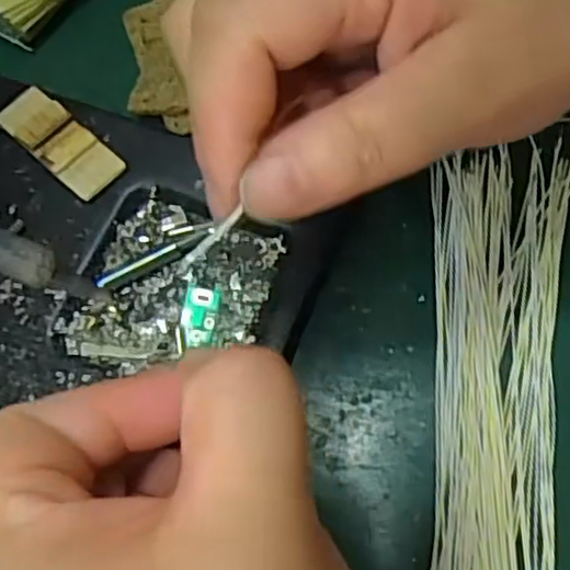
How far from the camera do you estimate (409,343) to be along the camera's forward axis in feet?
0.77

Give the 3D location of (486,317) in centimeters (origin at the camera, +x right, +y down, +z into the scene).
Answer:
(6.2, 1.0, 22.8)

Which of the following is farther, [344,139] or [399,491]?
[399,491]

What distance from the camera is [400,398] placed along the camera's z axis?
0.23 m

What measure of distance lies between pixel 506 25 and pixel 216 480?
0.350 ft

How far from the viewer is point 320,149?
15.1 cm

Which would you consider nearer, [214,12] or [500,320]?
[214,12]

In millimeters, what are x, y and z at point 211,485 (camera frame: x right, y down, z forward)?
(-12, 35, 139)

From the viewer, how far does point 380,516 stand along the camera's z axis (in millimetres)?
219

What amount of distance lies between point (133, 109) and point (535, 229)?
0.15 m

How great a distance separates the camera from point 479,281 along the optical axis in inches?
9.13

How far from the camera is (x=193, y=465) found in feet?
0.47

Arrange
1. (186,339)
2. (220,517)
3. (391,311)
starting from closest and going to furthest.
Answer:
(220,517)
(186,339)
(391,311)

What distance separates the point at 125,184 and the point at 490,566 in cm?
16.2

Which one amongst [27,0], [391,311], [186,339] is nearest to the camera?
[186,339]

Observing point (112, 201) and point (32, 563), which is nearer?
point (32, 563)

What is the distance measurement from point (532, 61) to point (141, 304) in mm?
145

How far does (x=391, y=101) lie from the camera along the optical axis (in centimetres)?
15.0

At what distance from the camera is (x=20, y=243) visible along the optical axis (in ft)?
0.52

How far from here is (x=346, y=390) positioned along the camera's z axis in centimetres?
23.3

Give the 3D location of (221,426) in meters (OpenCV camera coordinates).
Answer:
(-0.011, 0.025, 0.144)

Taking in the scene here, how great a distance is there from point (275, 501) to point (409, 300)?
0.11 metres

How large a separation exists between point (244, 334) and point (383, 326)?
4.3cm
